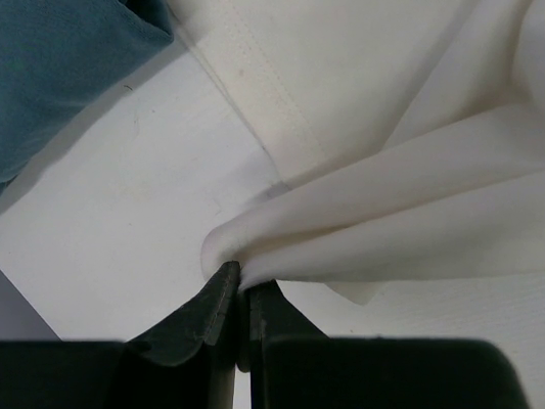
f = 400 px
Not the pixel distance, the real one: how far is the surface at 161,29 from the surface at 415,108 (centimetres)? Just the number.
8.9
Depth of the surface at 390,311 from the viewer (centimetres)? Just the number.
17.9
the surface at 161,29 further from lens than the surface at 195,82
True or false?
false
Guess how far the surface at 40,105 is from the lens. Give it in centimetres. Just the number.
14.4
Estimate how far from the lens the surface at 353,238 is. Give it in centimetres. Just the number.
14.0
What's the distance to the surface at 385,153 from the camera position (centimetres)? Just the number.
13.9
